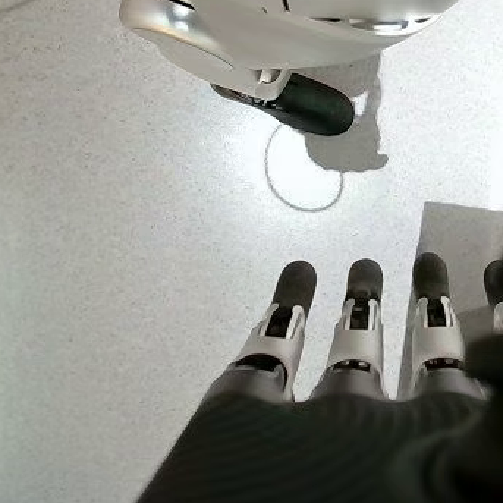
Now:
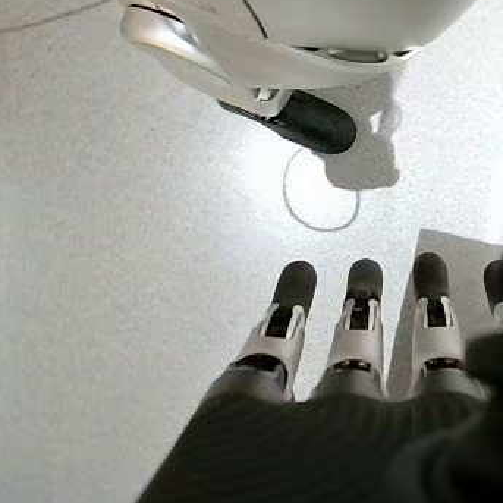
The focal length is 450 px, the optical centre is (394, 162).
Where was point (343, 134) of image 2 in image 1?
[342, 115]
